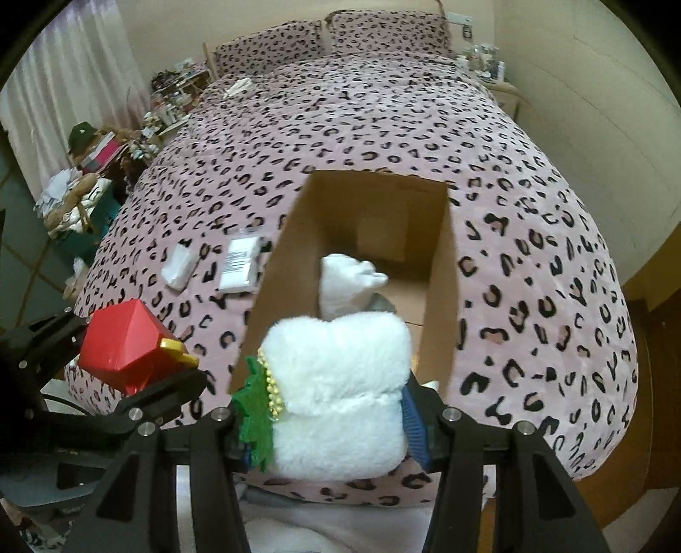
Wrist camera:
- what depth is the white plush keychain at (x=341, y=383) at
I need it in cm.
- Looks like 9.7 cm.
- Out of the spot at pixel (x=173, y=173) and the spot at pixel (x=319, y=303), which one is the farther away?
- The spot at pixel (x=173, y=173) is the farther one.
- Give me the depth of the spot at pixel (x=320, y=263). I need it in cm.
- Its depth is about 32.1 cm.
- From where the camera stands, is the spot at pixel (x=166, y=119) or the spot at pixel (x=367, y=496) closer?
- The spot at pixel (x=367, y=496).
- Which is further into the scene, the spot at pixel (x=339, y=336) or the spot at pixel (x=458, y=111)?
- That's the spot at pixel (x=458, y=111).
- Could you tell me how far apart the white plush keychain at (x=341, y=383) and the spot at pixel (x=458, y=111) really are? I need it in cm.
- It's about 84.1 cm.
